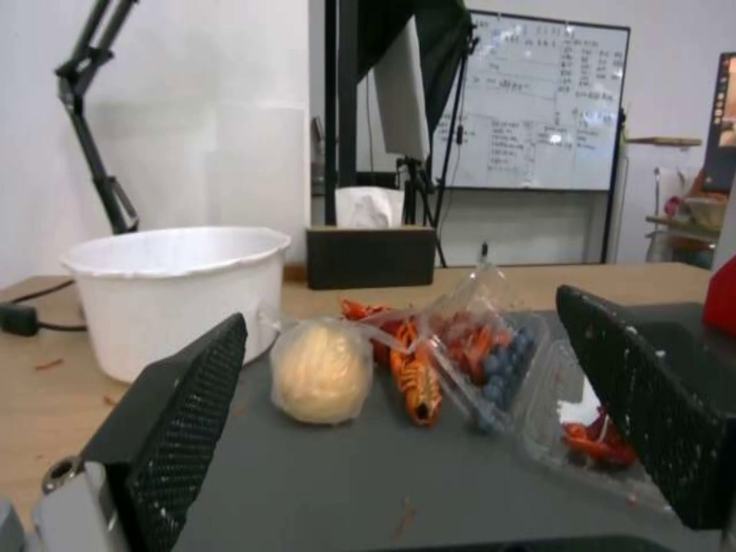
### Report the point-to-point distance between the large white bowl near (172, 296) and the spot at pixel (537, 132). Report lengths in meters. Answer in a sentence.
The 3D distance between the large white bowl near (172, 296) and the spot at pixel (537, 132) comes to 2.76 metres.

### Report the depth value at the large white bowl near (172, 296). Report lengths in meters. Answer in a sentence.
The distance from the camera to the large white bowl near (172, 296) comes out to 0.32 metres.

### How far is the spot at pixel (684, 120) from me, looking through this camera? Report lengths in meters. Answer in a sentence.
The depth of the spot at pixel (684, 120) is 2.82 metres.

### What is the depth value of the spot at pixel (89, 203)? Report lengths in meters. Answer in a sentence.
From the lens, the spot at pixel (89, 203) is about 0.66 metres away.

